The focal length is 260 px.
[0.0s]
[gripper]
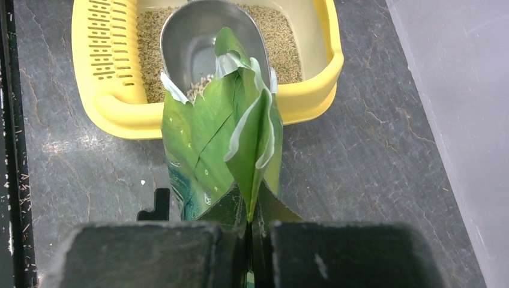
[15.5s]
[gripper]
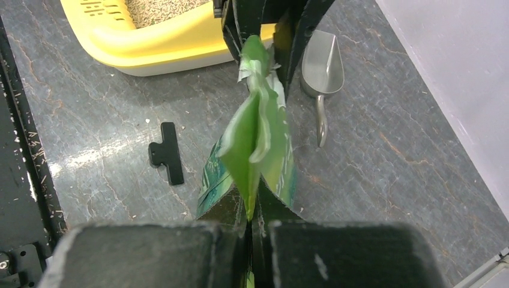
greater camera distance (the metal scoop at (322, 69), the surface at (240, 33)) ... The metal scoop at (322, 69)
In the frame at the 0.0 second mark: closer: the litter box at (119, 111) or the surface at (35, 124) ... The litter box at (119, 111)
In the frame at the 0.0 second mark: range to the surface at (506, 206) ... 435 millimeters
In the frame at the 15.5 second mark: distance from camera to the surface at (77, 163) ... 379 millimeters
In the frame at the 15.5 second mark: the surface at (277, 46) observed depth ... 236 millimeters
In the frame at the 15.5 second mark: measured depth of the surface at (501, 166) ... 494 millimeters
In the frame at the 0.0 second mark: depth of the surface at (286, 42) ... 483 millimeters
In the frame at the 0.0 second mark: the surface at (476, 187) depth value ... 475 millimeters
